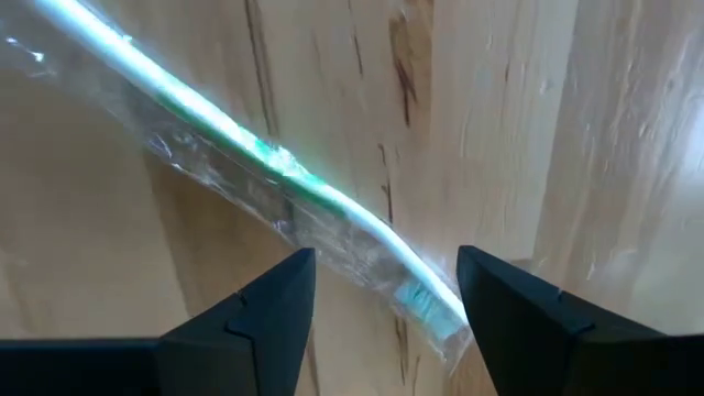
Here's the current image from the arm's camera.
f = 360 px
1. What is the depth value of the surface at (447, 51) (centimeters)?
Approximately 10.6 cm.
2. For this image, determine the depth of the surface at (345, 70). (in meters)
About 0.104 m from the camera.
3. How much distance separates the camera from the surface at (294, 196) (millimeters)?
About 116 mm.
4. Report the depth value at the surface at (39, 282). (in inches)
Estimated at 4.6 in.
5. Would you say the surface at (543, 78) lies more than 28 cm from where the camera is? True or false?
False
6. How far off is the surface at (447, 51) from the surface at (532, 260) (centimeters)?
Somewhere around 8.7 cm.
